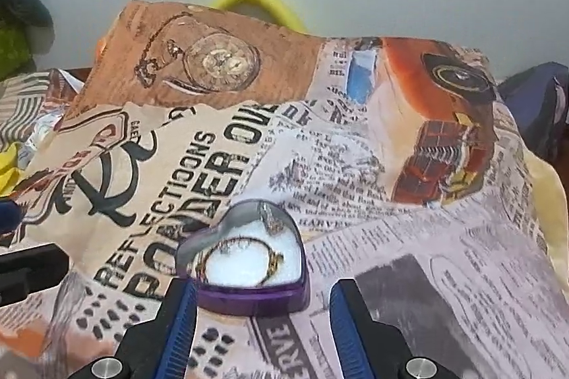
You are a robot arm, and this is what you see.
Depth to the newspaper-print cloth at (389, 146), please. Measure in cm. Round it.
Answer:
It's 48cm away.
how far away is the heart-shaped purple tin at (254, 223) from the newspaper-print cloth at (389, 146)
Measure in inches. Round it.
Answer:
I'd say 9in.
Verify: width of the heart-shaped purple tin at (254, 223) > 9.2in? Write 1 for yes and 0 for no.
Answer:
0
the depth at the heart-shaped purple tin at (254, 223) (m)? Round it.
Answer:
Somewhere near 0.35m.
